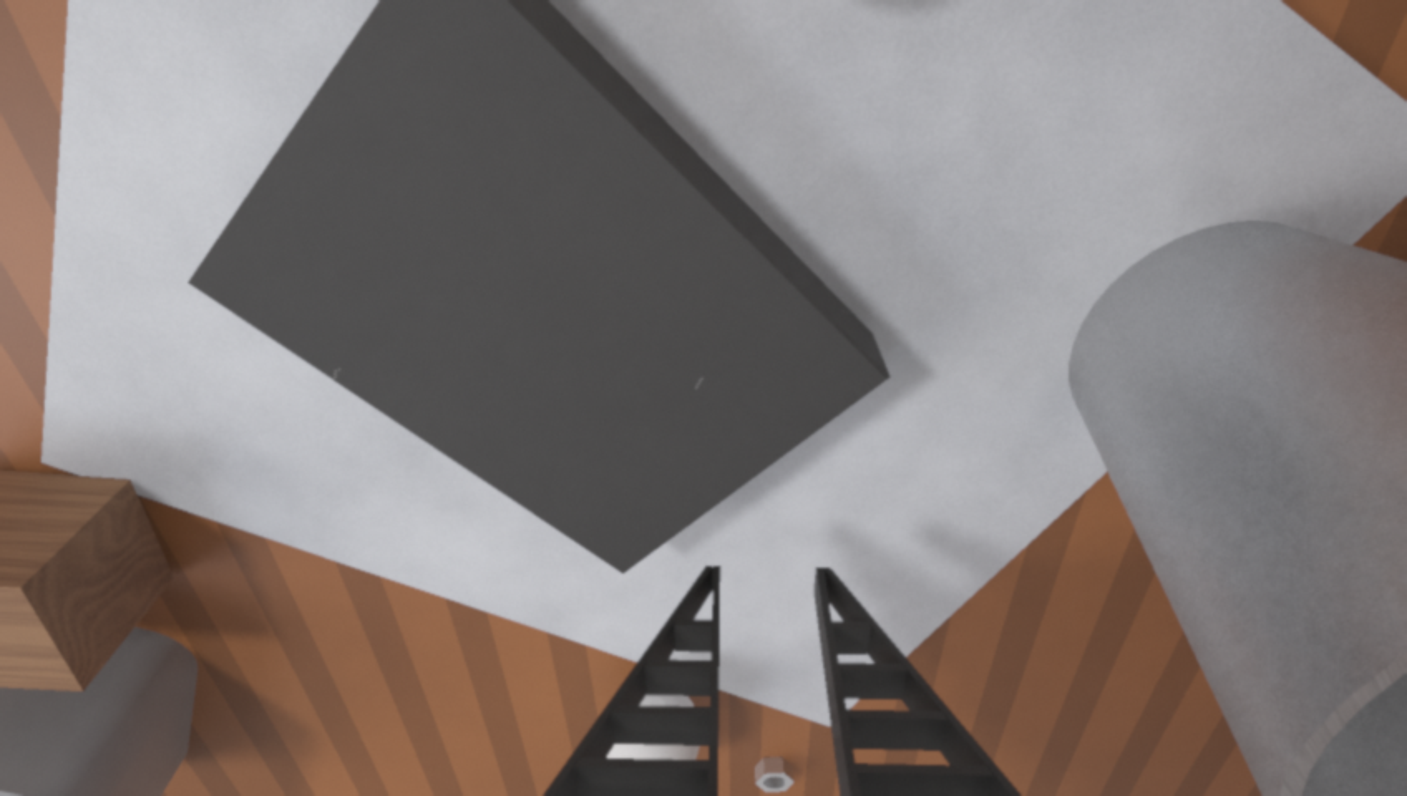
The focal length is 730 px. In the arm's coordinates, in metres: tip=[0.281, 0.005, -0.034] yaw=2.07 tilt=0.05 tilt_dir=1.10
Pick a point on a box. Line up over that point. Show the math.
Box: pixel (536, 276)
Going straight down, the gripper lands at: (755, 450)
Error right in the image ≈ -0.047 m
Error up in the image ≈ 0.061 m
Image right, in the arm's axes = (cos(yaw), sin(yaw)) = (cos(2.07), sin(2.07)) = (-0.479, 0.878)
Image up, in the arm's axes = (-sin(yaw), cos(yaw)) = (-0.878, -0.479)
Move = error right × image right + error up × image up = -0.047 × (-0.479, 0.878) + 0.061 × (-0.878, -0.479) = (-0.031, -0.070) m
Goal = tip + move = (0.281, 0.005) + (-0.031, -0.070) = (0.250, -0.065) m
Distance to move = √((-0.031)² + (-0.070)²) = 0.077 m
Lined up already (within 0.02 m)? 0.077 ≥ 0.02, so no
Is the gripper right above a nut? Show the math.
Nut: pixel (774, 775)
Going straight down, the gripper lands at: (755, 450)
Error right in the image ≈ 0.011 m
Error up in the image ≈ -0.153 m
Image right, in the arm's axes = (cos(yaw), sin(yaw)) = (cos(2.07), sin(2.07)) = (-0.479, 0.878)
Image up, in the arm's axes = (-sin(yaw), cos(yaw)) = (-0.878, -0.479)
Move = error right × image right + error up × image up = 0.011 × (-0.479, 0.878) + (-0.153) × (-0.878, -0.479) = (0.129, 0.083) m
Goal = tip + move = (0.281, 0.005) + (0.129, 0.083) = (0.410, 0.088) m
Distance to move = √(0.129² + 0.083²) = 0.153 m
Lined up (within 0.02 m)? 0.153 ≥ 0.02, so no
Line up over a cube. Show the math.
Cube: pixel (72, 576)
Going straight down, the gripper lands at: (755, 450)
Error right in the image ≈ -0.176 m
Error up in the image ≈ -0.018 m
Image right, in the arm's axes = (cos(yaw), sin(yaw)) = (cos(2.07), sin(2.07)) = (-0.479, 0.878)
Image up, in the arm's axes = (-sin(yaw), cos(yaw)) = (-0.878, -0.479)
Move = error right × image right + error up × image up = -0.176 × (-0.479, 0.878) + (-0.018) × (-0.878, -0.479) = (0.100, -0.146) m
Goal = tip + move = (0.281, 0.005) + (0.100, -0.146) = (0.381, -0.141) m
Distance to move = √(0.100² + (-0.146)²) = 0.177 m
Lined up already (within 0.02 m)? 0.177 ≥ 0.02, so no
